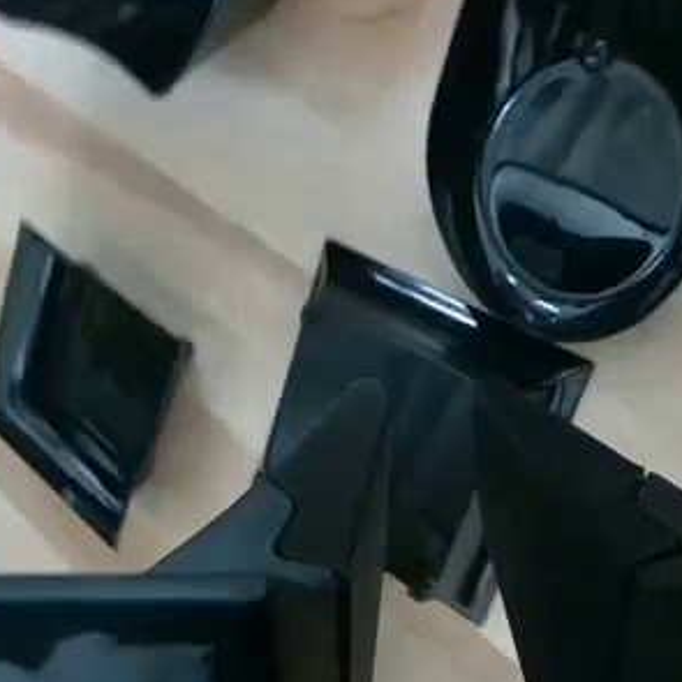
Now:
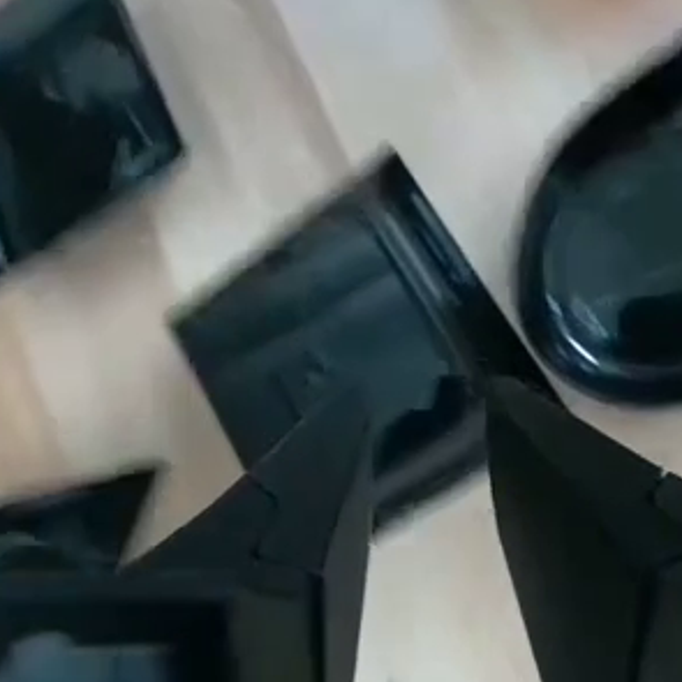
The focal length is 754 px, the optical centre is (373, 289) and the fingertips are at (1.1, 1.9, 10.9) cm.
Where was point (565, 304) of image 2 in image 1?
[517, 275]
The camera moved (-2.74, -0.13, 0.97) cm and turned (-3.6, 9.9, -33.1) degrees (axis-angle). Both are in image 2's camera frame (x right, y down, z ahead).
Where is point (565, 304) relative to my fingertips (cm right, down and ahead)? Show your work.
Match in image 1: (517, 275)
Lens distortion: small
With the camera's turn undone = (517, 275) rotated by (3.6, -9.9, 33.1) degrees = (390, 274)
Disparity in x = 390 − 565 = -175 px
Pixels from centre = 390 − 373 = 17 px
Depth = (focal length × move right − pixels from centre × move ahead) ÷ disparity = (754 × (-2.74) − 17 × 0.97) ÷ (-175) = (-2065.96 − 16.49) ÷ (-175) = -2082.45 ÷ (-175) = 11.9 cm
Right of the camera = (x − centre x) × depth ÷ focal length = (565 − 373) × 11.9 ÷ 754 = 3.0 cm
Down from the camera = (y − centre y) × depth ÷ focal length = (304 − 289) × 11.9 ÷ 754 = 0.2 cm
Offset = (right, down, depth) − fingertips = (3.0, 0.2, 11.9) − (1.1, 1.9, 10.9) = (1.9, -1.7, 1.0) cm
If I closed now, would that point be between the fingertips? maybe
